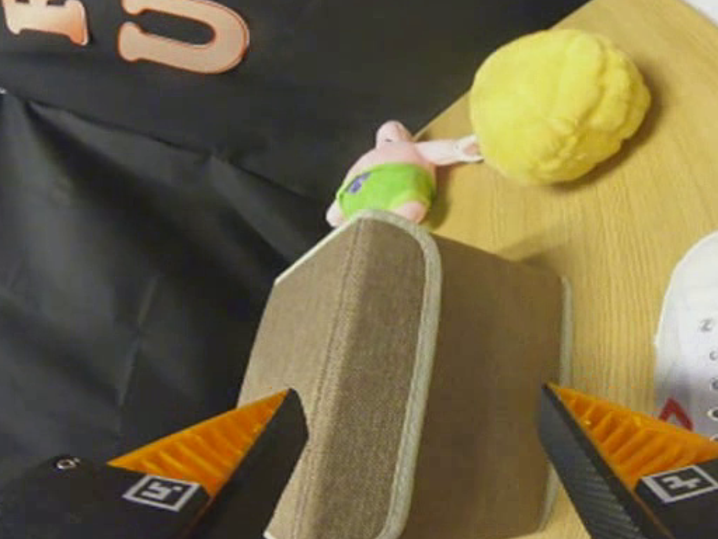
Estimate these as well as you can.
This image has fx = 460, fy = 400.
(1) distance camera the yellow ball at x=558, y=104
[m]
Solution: 0.271 m.
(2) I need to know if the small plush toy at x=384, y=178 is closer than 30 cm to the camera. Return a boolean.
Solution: False
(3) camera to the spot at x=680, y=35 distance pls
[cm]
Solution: 26.7 cm.
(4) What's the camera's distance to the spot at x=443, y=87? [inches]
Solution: 30.4 in.
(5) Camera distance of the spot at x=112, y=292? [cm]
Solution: 98.7 cm.
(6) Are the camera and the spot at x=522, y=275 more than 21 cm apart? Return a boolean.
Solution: True
